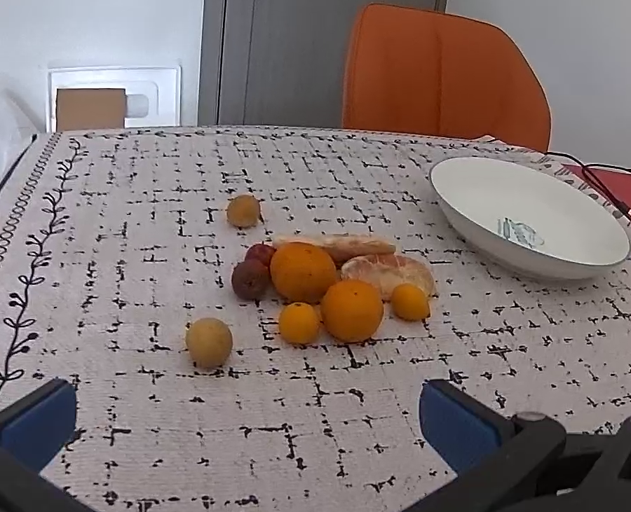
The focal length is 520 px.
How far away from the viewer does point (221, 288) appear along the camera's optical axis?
0.345 meters

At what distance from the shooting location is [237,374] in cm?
28.2

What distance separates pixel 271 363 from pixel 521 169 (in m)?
0.382

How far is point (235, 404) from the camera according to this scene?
0.263m

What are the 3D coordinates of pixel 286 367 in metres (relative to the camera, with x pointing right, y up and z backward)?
(-0.016, -0.064, -0.294)

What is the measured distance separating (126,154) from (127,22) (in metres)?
1.301

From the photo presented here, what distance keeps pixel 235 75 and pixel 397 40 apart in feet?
3.228

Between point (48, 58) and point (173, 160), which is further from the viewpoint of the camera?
point (48, 58)

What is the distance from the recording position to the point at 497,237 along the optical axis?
0.389 meters

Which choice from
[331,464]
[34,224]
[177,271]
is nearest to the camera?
[331,464]

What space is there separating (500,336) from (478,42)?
0.812 m

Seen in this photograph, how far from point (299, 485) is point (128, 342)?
13.1 centimetres

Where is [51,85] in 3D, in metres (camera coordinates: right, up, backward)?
(-0.882, 0.588, -1.543)

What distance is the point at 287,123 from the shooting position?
1.871 meters

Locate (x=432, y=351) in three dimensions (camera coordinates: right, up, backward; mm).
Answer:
(75, -60, -323)

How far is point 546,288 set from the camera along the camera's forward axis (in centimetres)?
40.8

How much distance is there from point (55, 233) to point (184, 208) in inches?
4.31

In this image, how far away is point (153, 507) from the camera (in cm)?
20.0

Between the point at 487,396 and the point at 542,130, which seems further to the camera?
the point at 542,130

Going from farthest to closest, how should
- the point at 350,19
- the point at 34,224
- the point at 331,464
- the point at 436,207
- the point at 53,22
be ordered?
the point at 350,19
the point at 53,22
the point at 436,207
the point at 34,224
the point at 331,464

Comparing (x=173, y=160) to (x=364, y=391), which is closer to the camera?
(x=364, y=391)

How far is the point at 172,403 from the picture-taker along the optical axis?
0.832ft

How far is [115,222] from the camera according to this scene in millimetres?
394
